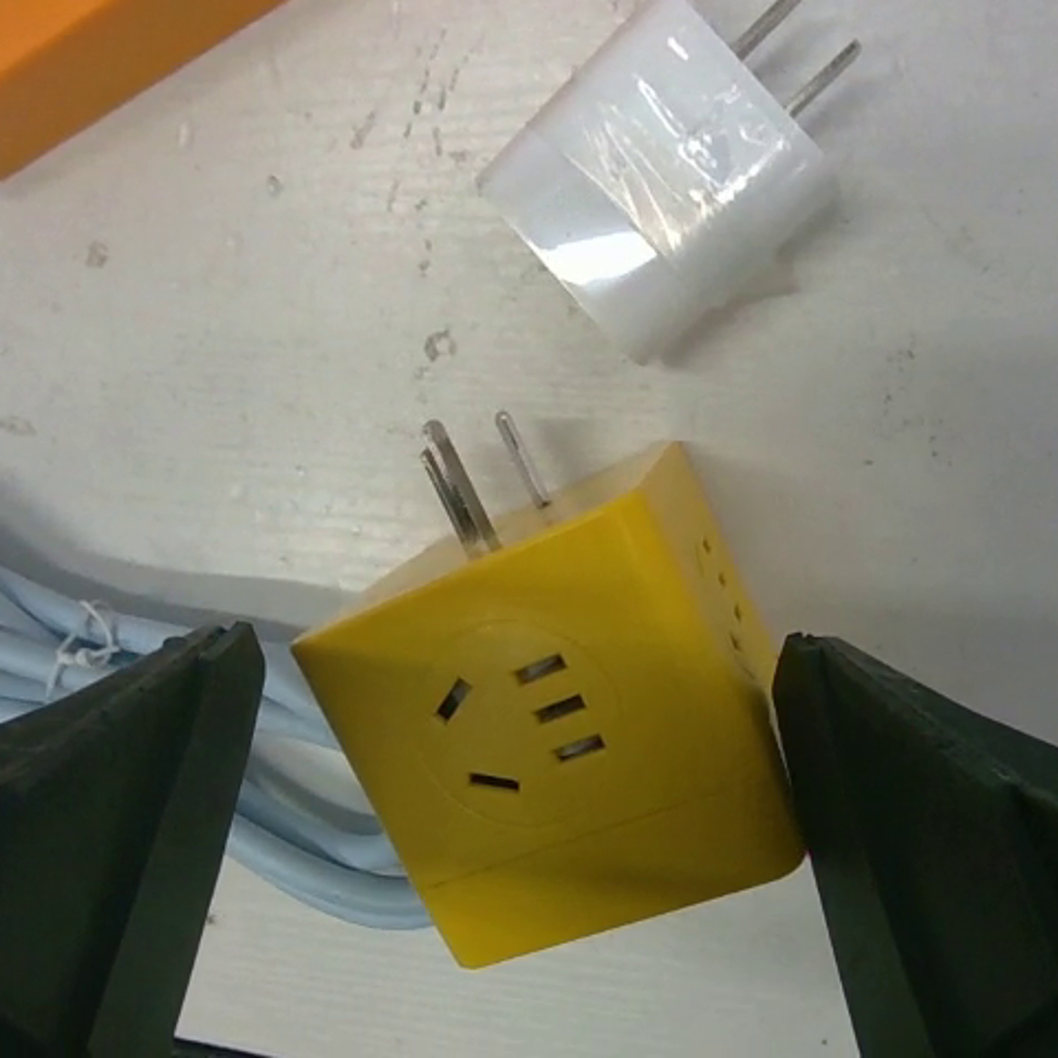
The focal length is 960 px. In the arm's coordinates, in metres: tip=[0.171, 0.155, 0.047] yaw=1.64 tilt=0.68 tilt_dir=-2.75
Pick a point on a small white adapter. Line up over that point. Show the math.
Small white adapter: pixel (660, 181)
Where the gripper would land: (513, 645)
Error right in the image ≈ 0.019 m
Error up in the image ≈ 0.070 m
Image right, in the arm's axes = (cos(yaw), sin(yaw)) = (cos(1.64), sin(1.64)) = (-0.069, 0.998)
Image up, in the arm's axes = (-sin(yaw), cos(yaw)) = (-0.998, -0.069)
Move = error right × image right + error up × image up = 0.019 × (-0.069, 0.998) + 0.070 × (-0.998, -0.069) = (-0.071, 0.014) m
Target = tip + move = (0.171, 0.155) + (-0.071, 0.014) = (0.100, 0.169) m
Distance to move = √((-0.071)² + 0.014²) = 0.072 m
Lined up before moving (within 0.02 m)? 0.072 ≥ 0.02, so no
